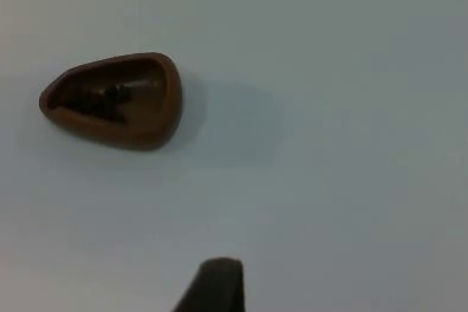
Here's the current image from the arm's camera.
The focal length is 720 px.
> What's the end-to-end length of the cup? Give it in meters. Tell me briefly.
around 0.097 meters
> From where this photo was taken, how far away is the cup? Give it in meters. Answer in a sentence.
It's about 0.501 meters away.
